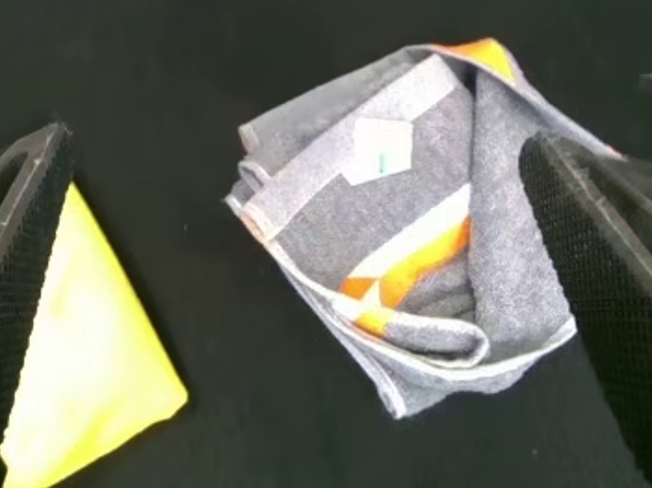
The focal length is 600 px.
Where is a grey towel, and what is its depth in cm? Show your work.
Pixel: (378, 197)
Edge pixels: (342, 77), (553, 348)
Span in pixels = √((553 − 342)² + (348 − 77)²) = 343 px
True span ≈ 19.8 cm
Distance = focal length × true span ÷ span in pixels = 600 × 19.8 ÷ 343 = 34.6 cm
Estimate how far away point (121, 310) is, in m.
0.293
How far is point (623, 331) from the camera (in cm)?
8.5
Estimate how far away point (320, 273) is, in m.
0.318
